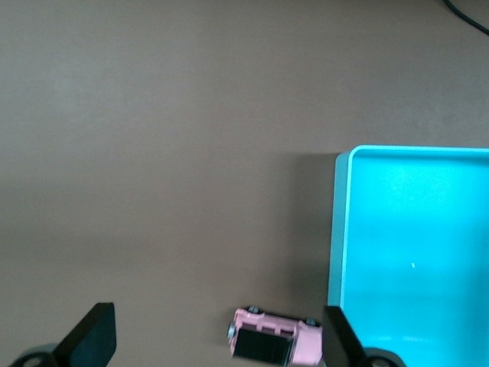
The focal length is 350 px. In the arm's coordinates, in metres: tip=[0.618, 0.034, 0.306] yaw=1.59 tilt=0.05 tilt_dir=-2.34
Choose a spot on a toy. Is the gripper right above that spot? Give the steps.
Toy: at (276, 338)
Spot straight below the gripper: (243, 210)
Offset right in the image ≈ 0.042 m
Offset up in the image ≈ -0.155 m
Image right, in the arm's axes = (cos(yaw), sin(yaw)) = (cos(1.59), sin(1.59)) = (-0.019, 1.000)
Image up, in the arm's axes = (-sin(yaw), cos(yaw)) = (-1.000, -0.019)
Move = offset right * image right + offset up * image up = 0.042 * (-0.019, 1.000) + (-0.155) * (-1.000, -0.019) = (0.154, 0.045) m
New position = tip + move = (0.618, 0.034) + (0.154, 0.045) = (0.772, 0.079) m
Distance to move = sqrt(0.154^2 + 0.045^2) = 0.160 m
Lined up (within 0.02 m)? 0.160 >= 0.02, so no
